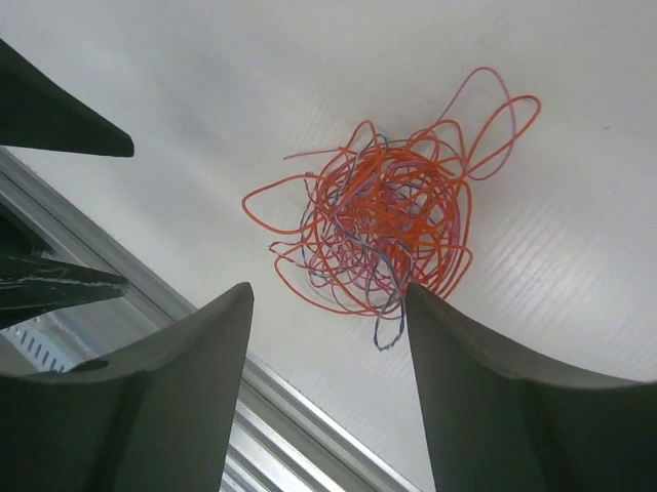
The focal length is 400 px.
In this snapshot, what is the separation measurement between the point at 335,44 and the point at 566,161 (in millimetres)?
168

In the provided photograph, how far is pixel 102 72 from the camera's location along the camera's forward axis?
332 mm

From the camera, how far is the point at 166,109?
12.50 inches

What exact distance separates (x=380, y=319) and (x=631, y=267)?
15.6 cm

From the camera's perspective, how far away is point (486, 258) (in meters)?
0.260

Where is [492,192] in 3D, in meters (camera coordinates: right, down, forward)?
(0.101, -0.035, 0.255)

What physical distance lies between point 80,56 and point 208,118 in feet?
0.452

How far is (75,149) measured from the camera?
202 millimetres

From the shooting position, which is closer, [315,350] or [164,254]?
[315,350]

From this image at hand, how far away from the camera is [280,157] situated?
0.293 m

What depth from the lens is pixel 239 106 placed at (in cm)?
29.9

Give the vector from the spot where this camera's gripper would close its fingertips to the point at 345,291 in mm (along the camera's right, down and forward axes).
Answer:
(10, 14, 139)

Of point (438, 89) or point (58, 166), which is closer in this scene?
point (438, 89)

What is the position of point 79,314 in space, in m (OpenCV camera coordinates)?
(-0.234, 0.062, 0.365)

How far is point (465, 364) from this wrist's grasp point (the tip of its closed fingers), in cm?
7.0

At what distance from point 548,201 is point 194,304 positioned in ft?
0.886

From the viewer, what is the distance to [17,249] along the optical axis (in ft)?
1.202

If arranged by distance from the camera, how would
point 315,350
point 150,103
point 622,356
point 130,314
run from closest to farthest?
point 622,356 → point 315,350 → point 150,103 → point 130,314

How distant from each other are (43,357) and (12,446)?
430mm

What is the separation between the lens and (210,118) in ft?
1.007

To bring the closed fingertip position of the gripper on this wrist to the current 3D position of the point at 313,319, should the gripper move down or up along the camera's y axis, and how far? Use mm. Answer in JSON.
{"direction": "down", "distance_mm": 36}

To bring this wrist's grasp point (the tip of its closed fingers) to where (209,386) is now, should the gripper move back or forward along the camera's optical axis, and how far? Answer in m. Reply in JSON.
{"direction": "back", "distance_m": 0.048}

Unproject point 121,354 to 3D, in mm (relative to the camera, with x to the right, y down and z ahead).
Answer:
(-45, 23, 85)

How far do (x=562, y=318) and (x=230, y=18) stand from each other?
1.015ft

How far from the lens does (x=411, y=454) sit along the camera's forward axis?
0.940 ft

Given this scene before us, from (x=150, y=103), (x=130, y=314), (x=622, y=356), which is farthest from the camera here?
(x=130, y=314)

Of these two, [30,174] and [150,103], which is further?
[30,174]
